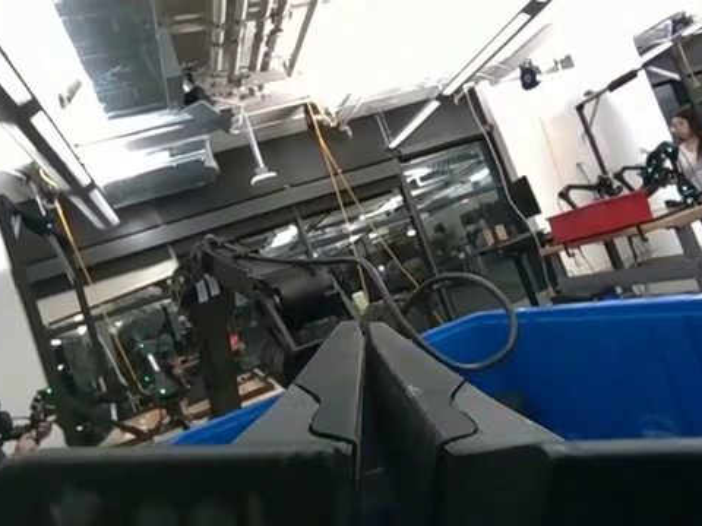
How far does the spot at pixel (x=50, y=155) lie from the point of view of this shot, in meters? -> The z-distance from the camera to the spot at pixel (x=50, y=155) is 2.75 metres.
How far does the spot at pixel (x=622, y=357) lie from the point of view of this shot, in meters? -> The z-distance from the camera to the spot at pixel (x=622, y=357) is 0.44 metres.
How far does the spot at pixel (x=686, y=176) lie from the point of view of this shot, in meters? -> The z-distance from the camera to the spot at pixel (x=686, y=176) is 3.70 metres.
